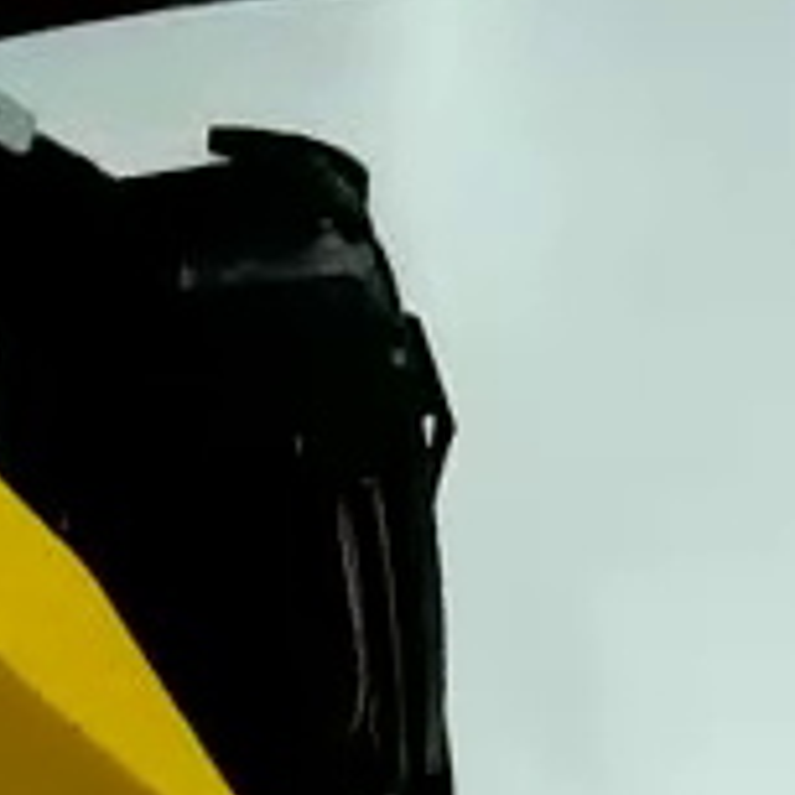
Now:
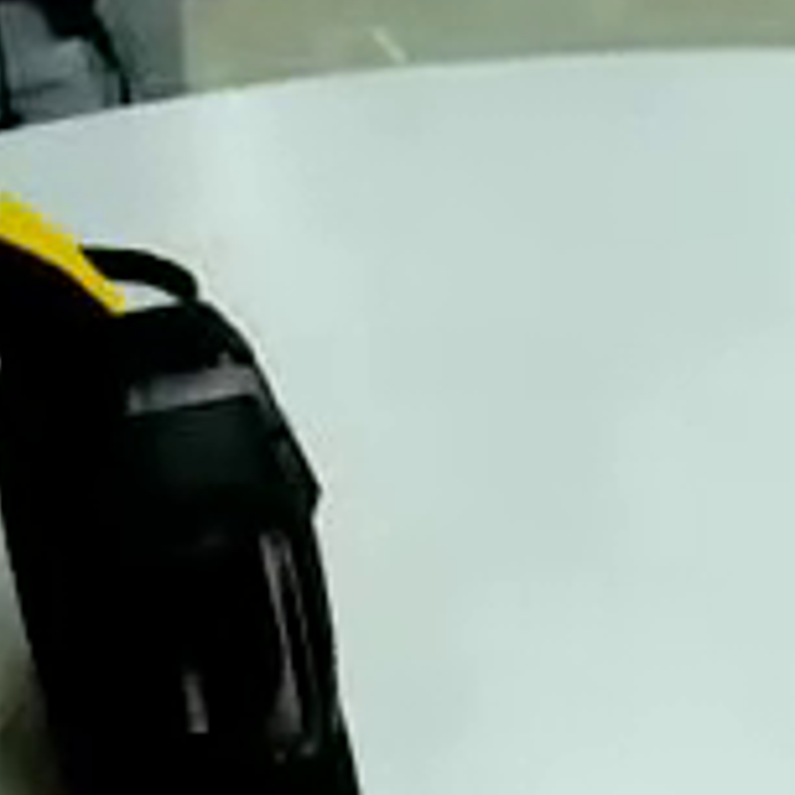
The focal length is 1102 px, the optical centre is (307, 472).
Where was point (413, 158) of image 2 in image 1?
[625, 69]
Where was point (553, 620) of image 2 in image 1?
[732, 635]
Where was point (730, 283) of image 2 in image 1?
out of view
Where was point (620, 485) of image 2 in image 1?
out of view
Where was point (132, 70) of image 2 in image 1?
out of view
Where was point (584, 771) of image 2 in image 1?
out of view
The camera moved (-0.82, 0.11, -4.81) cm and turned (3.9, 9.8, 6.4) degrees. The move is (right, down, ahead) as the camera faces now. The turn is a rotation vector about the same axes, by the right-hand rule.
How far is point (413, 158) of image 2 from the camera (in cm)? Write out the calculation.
Same point in image 1: (625, 69)
Lens distortion: too large to triangulate
Depth by eye ≈ 42.5 cm
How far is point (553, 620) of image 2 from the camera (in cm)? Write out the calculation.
Same point in image 1: (732, 635)
Lens distortion: too large to triangulate
Depth by eye ≈ 22.6 cm
